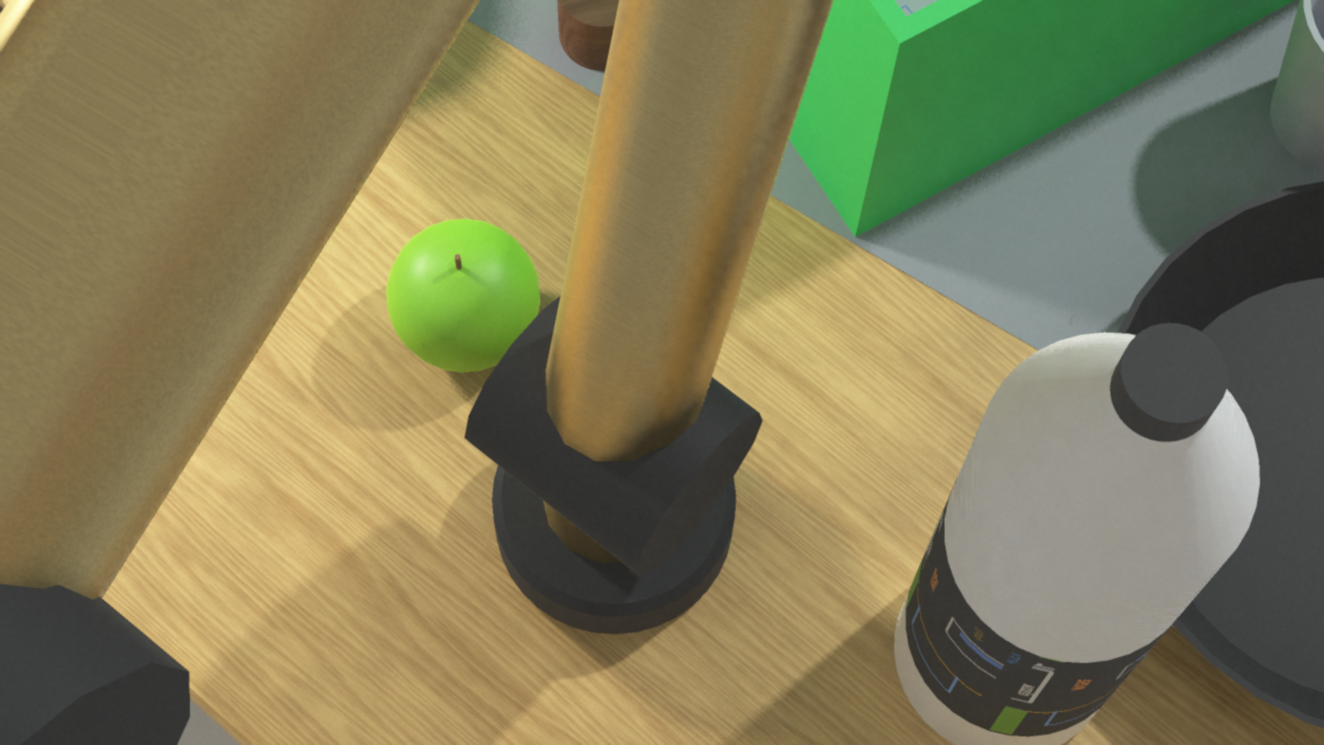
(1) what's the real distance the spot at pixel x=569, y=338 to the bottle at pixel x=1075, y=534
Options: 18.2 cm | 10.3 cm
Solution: 18.2 cm
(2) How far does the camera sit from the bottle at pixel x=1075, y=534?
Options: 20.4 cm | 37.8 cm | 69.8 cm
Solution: 69.8 cm
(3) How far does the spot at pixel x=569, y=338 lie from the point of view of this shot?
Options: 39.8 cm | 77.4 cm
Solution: 77.4 cm
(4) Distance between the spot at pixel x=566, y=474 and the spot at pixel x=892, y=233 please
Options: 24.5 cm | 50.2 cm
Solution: 24.5 cm
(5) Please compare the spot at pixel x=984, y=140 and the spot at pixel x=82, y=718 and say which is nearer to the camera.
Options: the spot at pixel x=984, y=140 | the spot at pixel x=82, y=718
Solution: the spot at pixel x=82, y=718
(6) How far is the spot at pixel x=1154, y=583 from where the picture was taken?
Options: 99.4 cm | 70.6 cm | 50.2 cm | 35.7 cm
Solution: 70.6 cm
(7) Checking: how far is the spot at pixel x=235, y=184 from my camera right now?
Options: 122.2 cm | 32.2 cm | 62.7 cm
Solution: 32.2 cm
